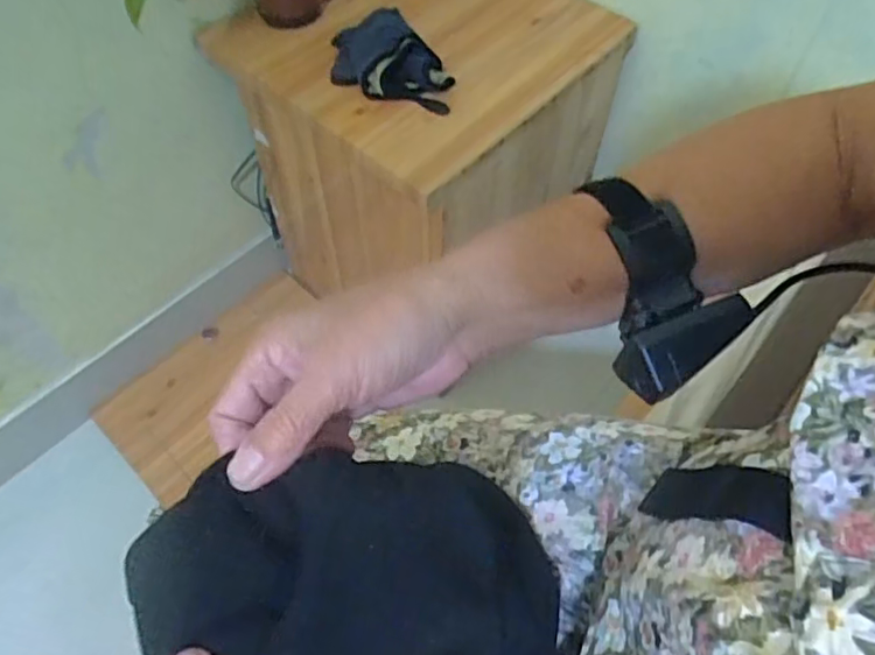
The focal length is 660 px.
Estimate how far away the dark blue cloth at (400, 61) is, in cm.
78.5
